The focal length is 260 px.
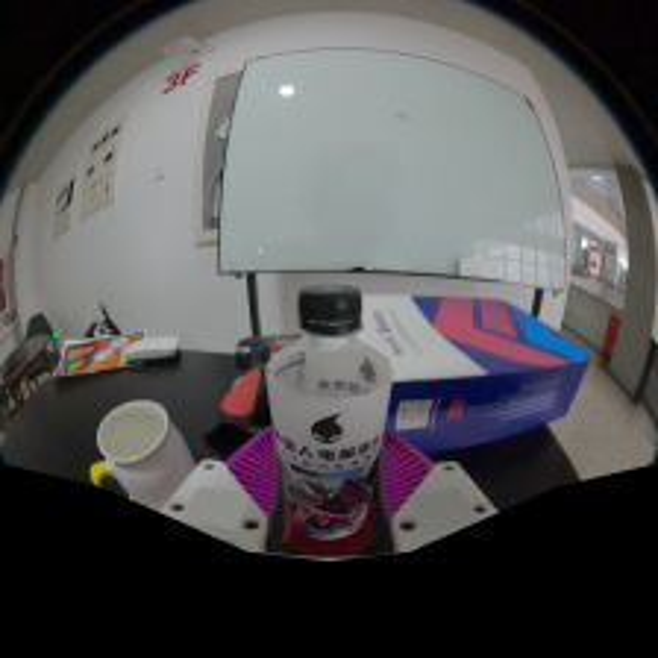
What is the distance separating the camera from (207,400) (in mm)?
335

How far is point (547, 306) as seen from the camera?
112.6 cm

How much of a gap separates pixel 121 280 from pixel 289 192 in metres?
1.338

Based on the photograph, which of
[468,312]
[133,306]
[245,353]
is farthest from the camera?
[133,306]

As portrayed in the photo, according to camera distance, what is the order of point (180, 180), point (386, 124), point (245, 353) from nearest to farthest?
point (245, 353) → point (386, 124) → point (180, 180)

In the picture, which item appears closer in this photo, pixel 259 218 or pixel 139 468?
pixel 139 468

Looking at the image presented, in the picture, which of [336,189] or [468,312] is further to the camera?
[336,189]

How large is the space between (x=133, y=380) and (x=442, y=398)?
0.486 metres

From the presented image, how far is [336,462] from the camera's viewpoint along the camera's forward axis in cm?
10.1

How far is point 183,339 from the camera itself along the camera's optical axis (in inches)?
52.19

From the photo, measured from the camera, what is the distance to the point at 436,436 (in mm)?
251

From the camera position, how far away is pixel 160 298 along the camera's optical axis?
1.237 meters

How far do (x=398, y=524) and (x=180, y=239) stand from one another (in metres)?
1.411

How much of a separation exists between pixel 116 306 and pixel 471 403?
192.3 cm

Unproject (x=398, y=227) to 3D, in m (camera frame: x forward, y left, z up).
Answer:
(0.647, -0.187, 0.274)

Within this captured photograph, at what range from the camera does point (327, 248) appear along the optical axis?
26.61 inches

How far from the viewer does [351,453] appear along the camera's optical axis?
3.96 inches

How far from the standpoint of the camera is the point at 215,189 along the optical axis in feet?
3.244

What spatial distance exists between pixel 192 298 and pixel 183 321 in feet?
0.536

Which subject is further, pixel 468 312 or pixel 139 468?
pixel 468 312

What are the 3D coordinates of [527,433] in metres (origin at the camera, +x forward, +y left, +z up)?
(0.250, -0.274, -0.146)

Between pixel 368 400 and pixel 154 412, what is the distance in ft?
0.692

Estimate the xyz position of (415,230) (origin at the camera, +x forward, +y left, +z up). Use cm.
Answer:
(64.5, -23.7, 26.8)
